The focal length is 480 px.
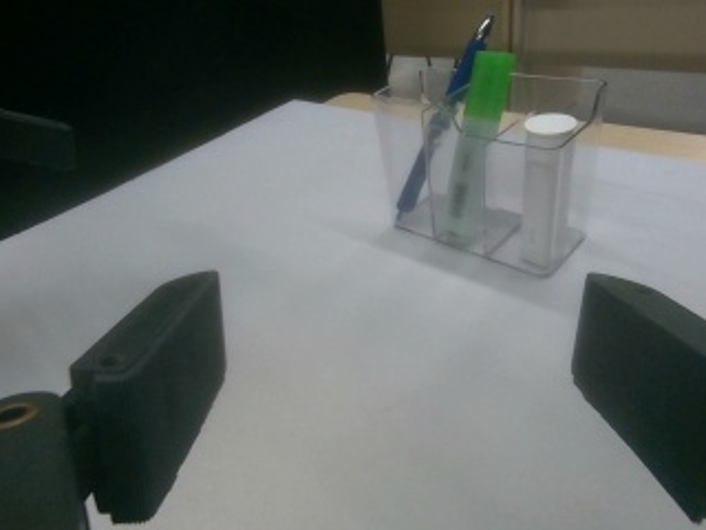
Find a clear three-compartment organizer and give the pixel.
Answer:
[493,166]

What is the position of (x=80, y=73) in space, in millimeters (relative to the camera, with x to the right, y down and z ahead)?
(-531, -373, 931)

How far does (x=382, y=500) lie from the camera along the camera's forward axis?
20.3 centimetres

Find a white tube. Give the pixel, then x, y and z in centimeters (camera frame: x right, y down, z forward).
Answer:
[548,186], at (10.5, -4.2, 25.6)

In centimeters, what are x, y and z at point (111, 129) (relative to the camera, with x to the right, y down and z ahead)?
(-50.8, -28.5, 100.5)

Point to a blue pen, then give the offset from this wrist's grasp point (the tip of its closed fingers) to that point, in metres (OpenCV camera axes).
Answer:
[433, 124], offset (0.039, -0.090, 0.172)

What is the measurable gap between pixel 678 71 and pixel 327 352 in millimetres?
1669

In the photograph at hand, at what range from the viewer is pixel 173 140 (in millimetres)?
1108

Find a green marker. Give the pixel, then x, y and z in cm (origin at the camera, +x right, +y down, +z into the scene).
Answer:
[473, 144], at (6.9, -6.9, 27.3)

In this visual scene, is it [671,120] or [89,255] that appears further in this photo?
[671,120]

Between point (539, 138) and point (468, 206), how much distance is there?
65 millimetres

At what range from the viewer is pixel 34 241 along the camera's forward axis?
0.451 meters

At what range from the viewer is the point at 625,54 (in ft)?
4.955

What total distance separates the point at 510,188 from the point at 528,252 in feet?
0.144

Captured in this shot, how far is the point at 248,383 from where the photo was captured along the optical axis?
269mm

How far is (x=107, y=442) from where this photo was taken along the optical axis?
2.40 inches

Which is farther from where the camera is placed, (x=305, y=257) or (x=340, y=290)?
(x=305, y=257)

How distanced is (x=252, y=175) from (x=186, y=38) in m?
0.760

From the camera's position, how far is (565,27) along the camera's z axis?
5.176ft

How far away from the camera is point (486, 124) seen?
0.299 m

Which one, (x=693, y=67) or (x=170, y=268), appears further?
(x=693, y=67)
